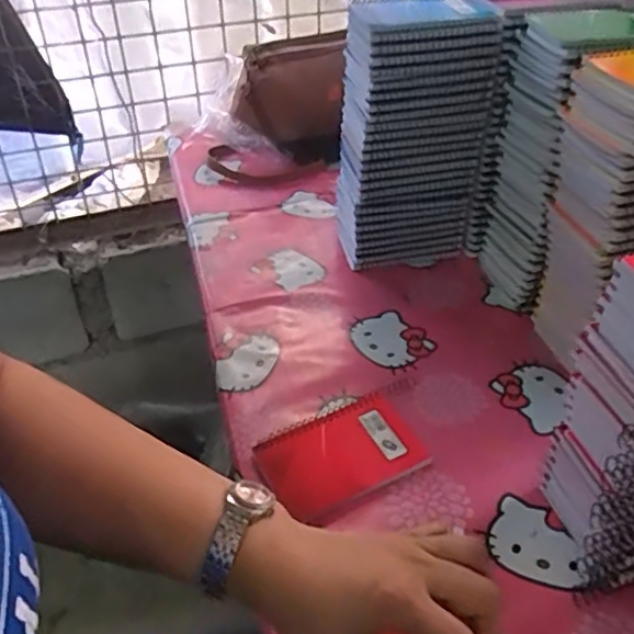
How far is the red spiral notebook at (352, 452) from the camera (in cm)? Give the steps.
Opposite edges: (271, 490), (403, 420)
Real size ≈ 12.7 cm
Size in pixels = √((403 - 271)² + (490 - 420)²) = 149 px
Focal length ≈ 650 px
Depth = focal length × real size / size in pixels = 650 × 12.7 / 149 = 55.4 cm
